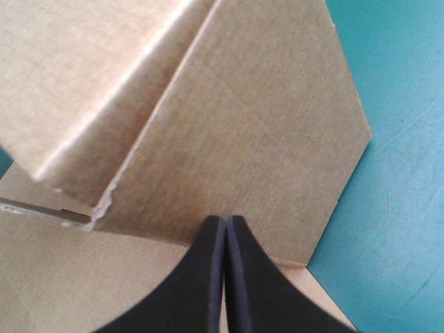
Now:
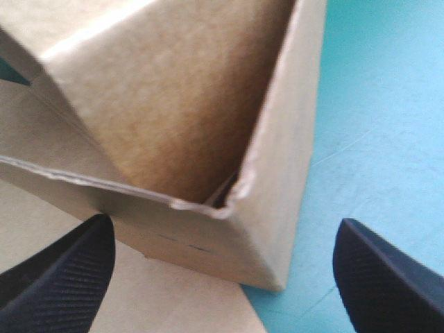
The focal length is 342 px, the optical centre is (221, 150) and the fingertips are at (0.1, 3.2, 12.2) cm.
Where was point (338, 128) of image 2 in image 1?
[400, 103]
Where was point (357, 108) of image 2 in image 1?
[418, 76]
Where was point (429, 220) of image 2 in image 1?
out of view
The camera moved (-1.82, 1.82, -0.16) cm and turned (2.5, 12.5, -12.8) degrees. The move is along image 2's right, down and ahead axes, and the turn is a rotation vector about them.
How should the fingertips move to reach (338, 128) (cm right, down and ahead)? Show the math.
Match in image 1: (400, 103)
Lens distortion: small
Without the rotation = (400, 103) rotated by (-2.5, -12.5, 12.8) degrees = (317, 151)
Shift in y = 151 - 128 = 23 px
Pixels from centre = 151 - 150 = 1 px
Depth = (focal length × move down - pixels from centre × move ahead) / shift = (342 × 1.82 - 1 × (-0.16)) / 23 = (622.44 - (-0.16)) / 23 = 622.6 / 23 = 27.1 cm
Right of the camera = (x - centre x) × depth / focal length = (338 - 221) × 27.1 / 342 = 9.3 cm
Down from the camera = (y - centre y) × depth / focal length = (128 - 150) × 27.1 / 342 = -1.7 cm
Offset = (right, down, depth) - fingertips = (9.3, -1.7, 27.1) - (0.1, 3.2, 12.2) = (9.2, -4.9, 14.9) cm
Between the fingers? no
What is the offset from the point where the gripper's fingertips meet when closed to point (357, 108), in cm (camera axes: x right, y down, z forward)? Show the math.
Match in image 1: (418, 76)
Lens distortion: small
Without the rotation = (418, 76) rotated by (-2.5, -12.5, 12.8) degrees = (337, 131)
Shift in y = 131 - 108 = 23 px
Pixels from centre = 131 - 150 = -19 px
Depth = (focal length × move down - pixels from centre × move ahead) / shift = (342 × 1.82 - (-19) × (-0.16)) / 23 = (622.44 - 3.04) / 23 = 619.4 / 23 = 26.9 cm
Right of the camera = (x - centre x) × depth / focal length = (357 - 221) × 26.9 / 342 = 10.7 cm
Down from the camera = (y - centre y) × depth / focal length = (108 - 150) × 26.9 / 342 = -3.3 cm
Offset = (right, down, depth) - fingertips = (10.7, -3.3, 26.9) - (0.1, 3.2, 12.2) = (10.6, -6.5, 14.7) cm
Between the fingers? no
